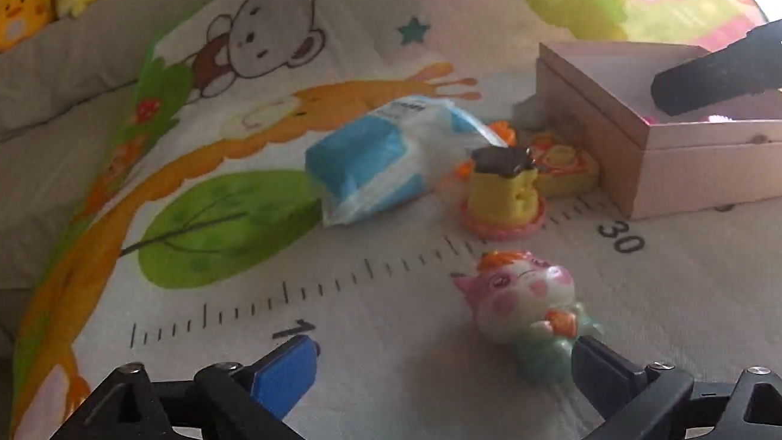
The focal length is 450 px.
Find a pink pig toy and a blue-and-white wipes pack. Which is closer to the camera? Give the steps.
Pink pig toy: pixel (521, 297), depth ≈ 18.2 cm
Blue-and-white wipes pack: pixel (382, 160), depth ≈ 25.4 cm
Comparison: 18.2 < 25.4
Closer to the camera: pink pig toy
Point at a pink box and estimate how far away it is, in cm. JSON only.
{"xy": [750, 146], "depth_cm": 25.1}
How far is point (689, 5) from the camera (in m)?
0.505
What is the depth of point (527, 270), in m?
0.190
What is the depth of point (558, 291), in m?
0.184
